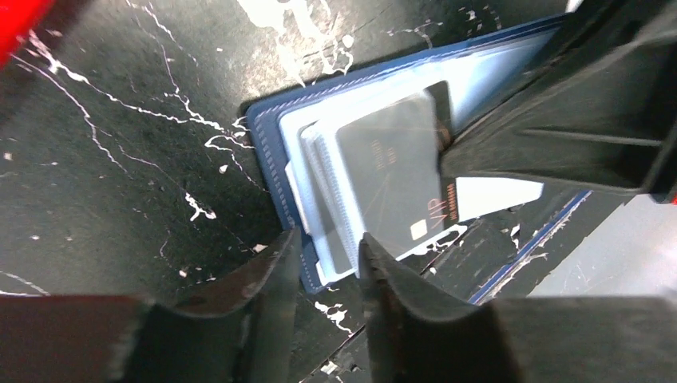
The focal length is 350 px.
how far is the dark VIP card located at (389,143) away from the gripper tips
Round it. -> Approximately 5 cm
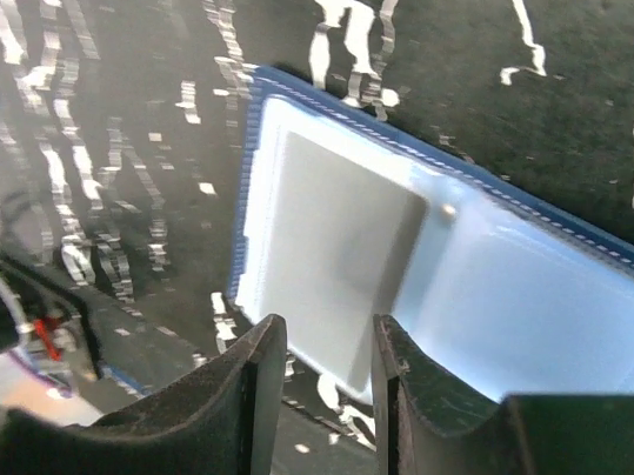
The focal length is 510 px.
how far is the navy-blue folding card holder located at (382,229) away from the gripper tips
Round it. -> Approximately 3 cm
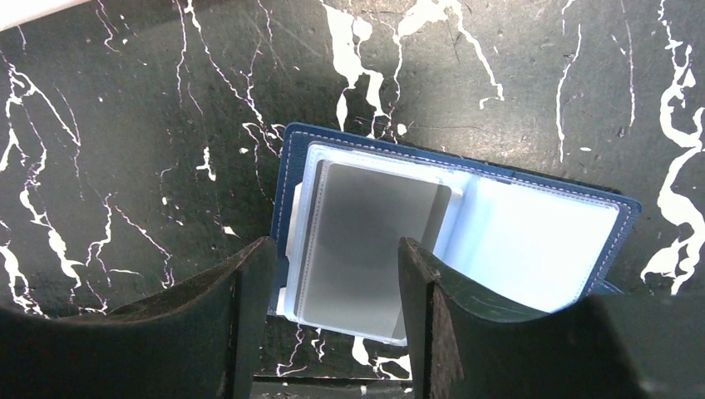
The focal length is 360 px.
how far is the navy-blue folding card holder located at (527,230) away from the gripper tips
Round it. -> Approximately 8 cm
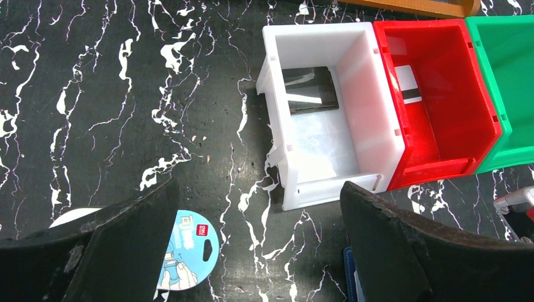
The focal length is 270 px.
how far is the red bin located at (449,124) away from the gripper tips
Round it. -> Approximately 31 cm
